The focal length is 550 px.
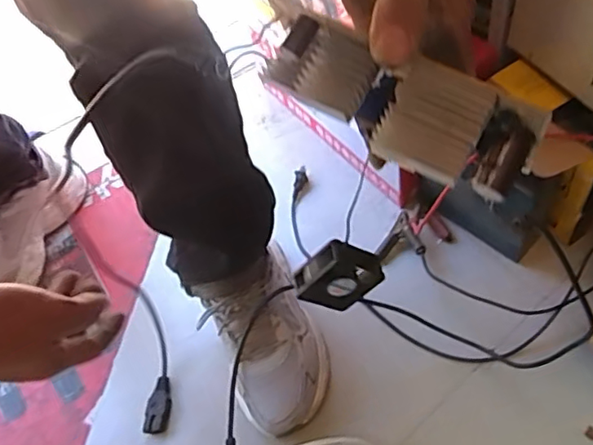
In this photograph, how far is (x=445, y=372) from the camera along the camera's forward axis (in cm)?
67.2

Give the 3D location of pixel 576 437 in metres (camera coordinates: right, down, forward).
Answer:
(0.324, 0.251, 0.590)

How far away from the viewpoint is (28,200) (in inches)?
32.92

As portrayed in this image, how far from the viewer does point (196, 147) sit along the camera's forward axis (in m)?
0.543

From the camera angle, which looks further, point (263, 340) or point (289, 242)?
point (289, 242)

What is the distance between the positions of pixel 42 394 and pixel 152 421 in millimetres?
150

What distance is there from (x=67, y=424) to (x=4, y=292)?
14.68 inches

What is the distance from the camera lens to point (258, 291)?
65.7 cm

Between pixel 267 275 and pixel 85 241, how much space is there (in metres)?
0.354

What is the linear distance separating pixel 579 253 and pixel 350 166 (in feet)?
1.264

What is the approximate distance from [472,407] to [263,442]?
0.813ft

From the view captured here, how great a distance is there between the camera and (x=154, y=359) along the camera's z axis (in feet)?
2.418

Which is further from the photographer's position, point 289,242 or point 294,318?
point 289,242

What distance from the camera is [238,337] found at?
657 mm

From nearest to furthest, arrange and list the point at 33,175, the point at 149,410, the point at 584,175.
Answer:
the point at 584,175 < the point at 149,410 < the point at 33,175

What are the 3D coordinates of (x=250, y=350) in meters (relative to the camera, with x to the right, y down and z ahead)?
(-0.046, 0.145, 0.655)

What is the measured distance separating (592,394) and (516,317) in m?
0.126

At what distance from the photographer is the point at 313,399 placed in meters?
0.646

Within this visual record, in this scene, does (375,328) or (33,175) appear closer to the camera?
(375,328)

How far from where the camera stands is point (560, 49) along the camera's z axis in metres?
0.608

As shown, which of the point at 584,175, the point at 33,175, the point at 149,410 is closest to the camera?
the point at 584,175

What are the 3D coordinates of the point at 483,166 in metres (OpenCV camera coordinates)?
(0.093, -0.028, 0.259)

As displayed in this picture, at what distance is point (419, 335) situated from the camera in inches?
27.34
